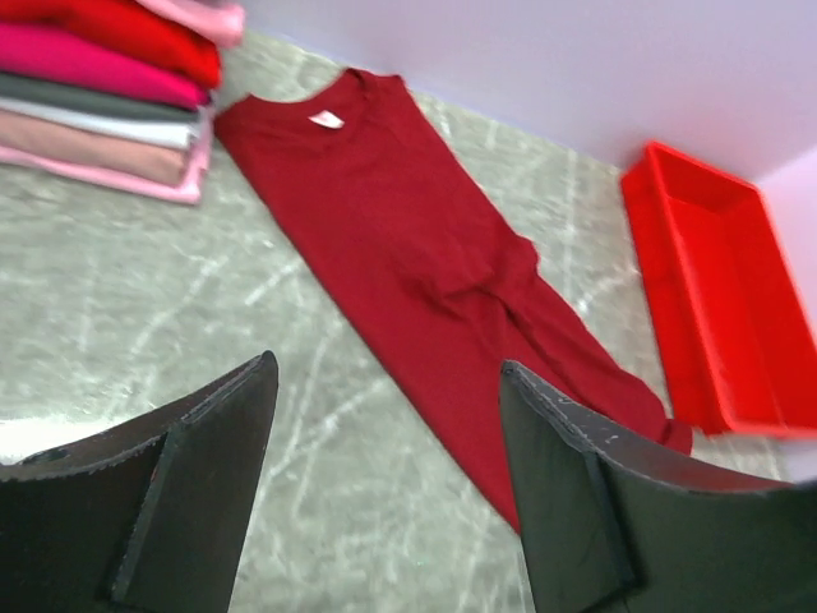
The fabric at (401, 236) lies ahead of the gripper tips, along the gripper axis, by 333 millimetres.
